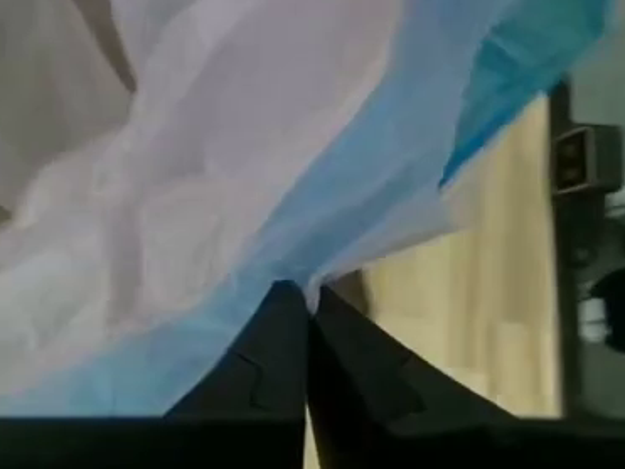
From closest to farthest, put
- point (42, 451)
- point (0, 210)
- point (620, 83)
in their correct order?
point (42, 451) < point (0, 210) < point (620, 83)

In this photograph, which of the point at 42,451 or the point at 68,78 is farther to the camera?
the point at 68,78

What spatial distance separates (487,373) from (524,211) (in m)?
0.13

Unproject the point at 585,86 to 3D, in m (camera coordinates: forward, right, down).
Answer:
(1.302, 0.621, -0.340)

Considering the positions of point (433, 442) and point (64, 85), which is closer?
point (433, 442)

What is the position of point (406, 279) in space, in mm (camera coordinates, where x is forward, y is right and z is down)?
(421, 69, 33)

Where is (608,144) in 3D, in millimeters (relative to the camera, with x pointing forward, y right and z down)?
(397, 204, -63)

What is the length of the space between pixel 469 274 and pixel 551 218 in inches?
3.12

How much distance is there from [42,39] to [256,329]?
30.5cm

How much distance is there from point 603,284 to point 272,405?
120.3 centimetres

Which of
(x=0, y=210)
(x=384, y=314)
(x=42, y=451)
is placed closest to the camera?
(x=42, y=451)

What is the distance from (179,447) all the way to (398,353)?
0.155 feet

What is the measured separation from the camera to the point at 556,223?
439 millimetres

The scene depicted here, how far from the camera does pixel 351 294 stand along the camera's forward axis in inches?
16.32

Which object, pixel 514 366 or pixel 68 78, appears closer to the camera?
pixel 68 78

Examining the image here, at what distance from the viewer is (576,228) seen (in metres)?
0.42

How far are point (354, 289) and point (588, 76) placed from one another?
3.771 feet

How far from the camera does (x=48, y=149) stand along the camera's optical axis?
1.015ft

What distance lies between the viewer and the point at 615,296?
108.4 centimetres

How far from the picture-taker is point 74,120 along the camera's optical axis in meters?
0.31

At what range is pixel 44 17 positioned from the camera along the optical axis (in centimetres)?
31.1

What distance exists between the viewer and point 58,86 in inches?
12.28

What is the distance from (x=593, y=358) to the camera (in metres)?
1.19
